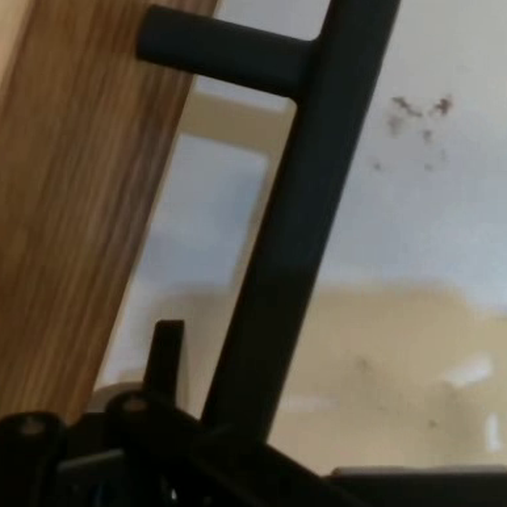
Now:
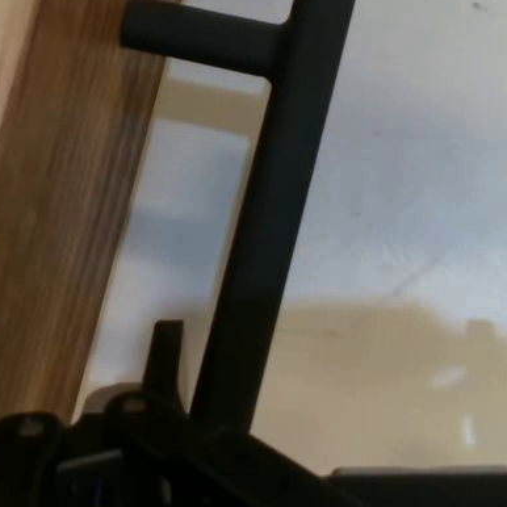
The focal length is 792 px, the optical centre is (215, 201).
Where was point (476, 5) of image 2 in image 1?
out of view
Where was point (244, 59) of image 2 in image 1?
moved
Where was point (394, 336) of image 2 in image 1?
out of view
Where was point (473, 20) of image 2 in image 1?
out of view
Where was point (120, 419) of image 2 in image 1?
on the gripper
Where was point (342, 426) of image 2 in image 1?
out of view
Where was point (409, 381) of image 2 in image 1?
out of view
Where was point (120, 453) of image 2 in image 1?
on the gripper
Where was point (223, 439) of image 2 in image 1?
on the gripper
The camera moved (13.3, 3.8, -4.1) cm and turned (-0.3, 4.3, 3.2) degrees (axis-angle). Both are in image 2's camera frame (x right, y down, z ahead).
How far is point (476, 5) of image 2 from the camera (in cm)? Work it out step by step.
Same point in image 1: out of view, so can't triangulate
Depth by eye ≈ 25.4 cm
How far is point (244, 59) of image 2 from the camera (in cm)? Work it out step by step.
Same point in image 1: it moved, so can't triangulate
Depth by eye ≈ 17.1 cm
